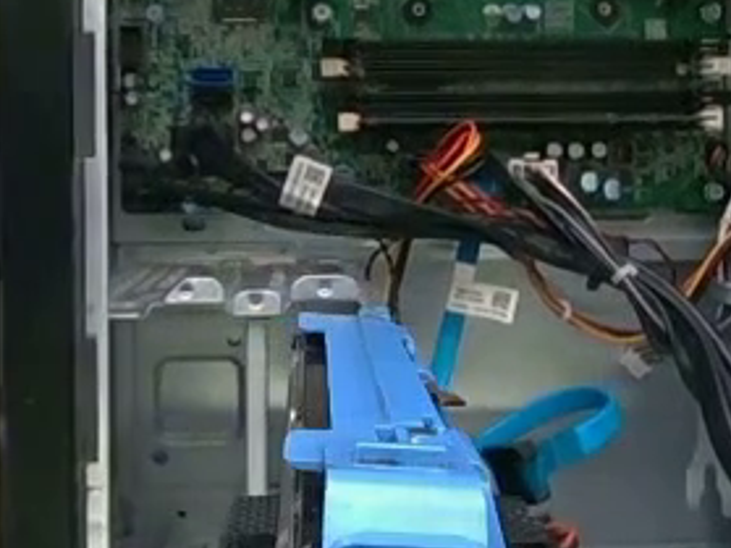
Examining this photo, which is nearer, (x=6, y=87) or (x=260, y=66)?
(x=6, y=87)

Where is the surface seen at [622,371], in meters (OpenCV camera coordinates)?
(0.106, 0.039, 0.446)

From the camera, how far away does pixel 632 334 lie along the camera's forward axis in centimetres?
42.2

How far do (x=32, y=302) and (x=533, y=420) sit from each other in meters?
0.160

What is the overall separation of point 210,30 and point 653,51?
0.175 meters

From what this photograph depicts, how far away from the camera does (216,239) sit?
422 millimetres

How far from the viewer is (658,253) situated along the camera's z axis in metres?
0.403

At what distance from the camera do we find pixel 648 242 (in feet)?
1.326

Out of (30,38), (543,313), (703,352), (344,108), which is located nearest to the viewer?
(30,38)

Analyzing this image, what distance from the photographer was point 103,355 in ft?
0.864

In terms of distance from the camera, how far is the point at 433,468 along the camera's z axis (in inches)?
5.07

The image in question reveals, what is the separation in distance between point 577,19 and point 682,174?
2.96 inches

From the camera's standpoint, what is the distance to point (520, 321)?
1.448 feet

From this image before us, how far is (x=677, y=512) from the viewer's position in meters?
0.454

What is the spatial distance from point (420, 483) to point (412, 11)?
12.34 inches

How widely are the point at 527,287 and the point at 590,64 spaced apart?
9.5cm

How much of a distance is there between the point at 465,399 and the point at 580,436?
0.169 meters

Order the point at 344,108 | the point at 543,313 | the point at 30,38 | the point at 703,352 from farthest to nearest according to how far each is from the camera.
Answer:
1. the point at 543,313
2. the point at 344,108
3. the point at 703,352
4. the point at 30,38

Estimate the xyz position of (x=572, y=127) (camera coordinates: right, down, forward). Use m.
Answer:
(0.081, -0.058, 0.410)

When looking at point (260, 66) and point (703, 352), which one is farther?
point (260, 66)

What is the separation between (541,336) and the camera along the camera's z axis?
1.453 ft

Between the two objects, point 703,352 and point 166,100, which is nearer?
point 703,352

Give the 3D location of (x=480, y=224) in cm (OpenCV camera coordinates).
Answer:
(3.8, -1.7, 35.3)
